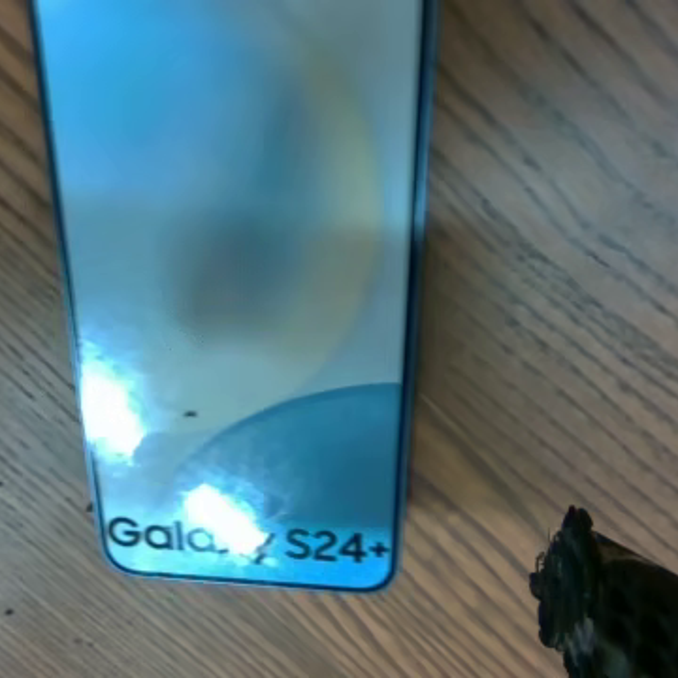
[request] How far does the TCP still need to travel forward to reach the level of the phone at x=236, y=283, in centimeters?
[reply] 4.8 cm
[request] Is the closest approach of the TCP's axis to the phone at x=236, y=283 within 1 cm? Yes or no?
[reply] no
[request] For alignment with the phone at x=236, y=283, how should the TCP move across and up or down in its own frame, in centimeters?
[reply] left 0.5 cm, up 2.7 cm
